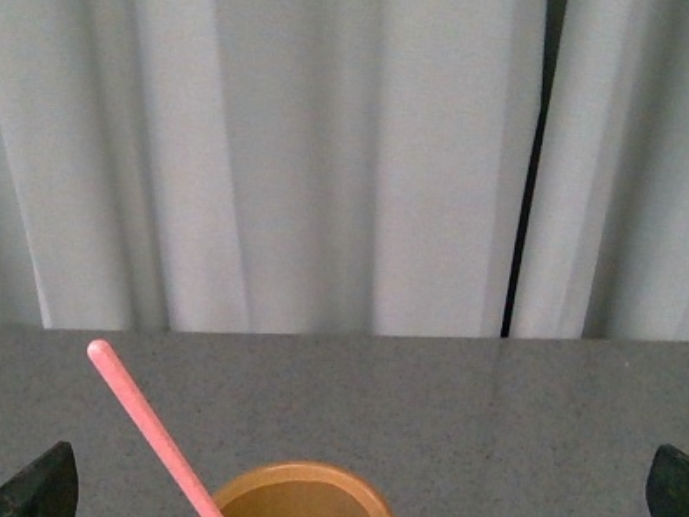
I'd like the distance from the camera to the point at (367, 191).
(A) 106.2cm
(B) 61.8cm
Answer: B
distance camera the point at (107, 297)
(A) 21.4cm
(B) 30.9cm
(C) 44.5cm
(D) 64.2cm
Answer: D
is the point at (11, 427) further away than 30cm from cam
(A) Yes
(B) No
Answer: A
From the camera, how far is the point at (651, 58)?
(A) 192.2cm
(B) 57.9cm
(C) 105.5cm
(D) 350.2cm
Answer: B
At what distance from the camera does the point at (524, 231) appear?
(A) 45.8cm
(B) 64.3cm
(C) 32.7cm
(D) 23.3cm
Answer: B
